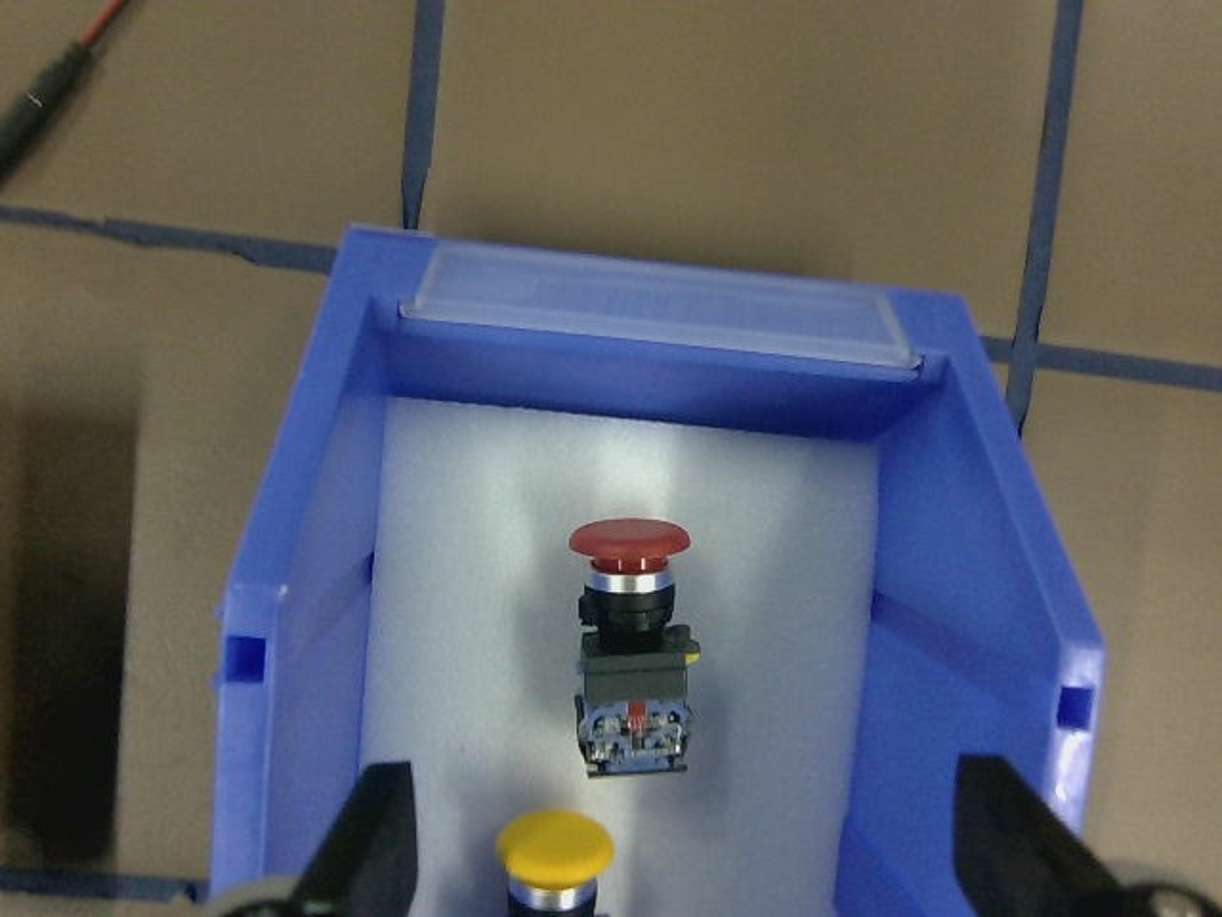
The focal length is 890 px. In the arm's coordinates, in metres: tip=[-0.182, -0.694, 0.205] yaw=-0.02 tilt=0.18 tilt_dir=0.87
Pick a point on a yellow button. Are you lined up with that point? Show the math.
Yellow button: at (554, 851)
Where the gripper would land: (607, 647)
Error right in the picture ≈ -0.018 m
Error up in the picture ≈ -0.069 m
Picture right, in the arm's axes = (cos(yaw), sin(yaw)) = (cos(-0.02), sin(-0.02)) = (1.000, -0.020)
Picture up, in the arm's axes = (-sin(yaw), cos(yaw)) = (0.020, 1.000)
Move = error right × picture right + error up × picture up = -0.018 × (1.000, -0.020) + (-0.069) × (0.020, 1.000) = (-0.019, -0.069) m
New position = tip + move = (-0.182, -0.694) + (-0.019, -0.069) = (-0.201, -0.763) m
Distance to move = √((-0.019)² + (-0.069)²) = 0.072 m
Lined up (within 0.02 m)? 0.072 ≥ 0.02, so no
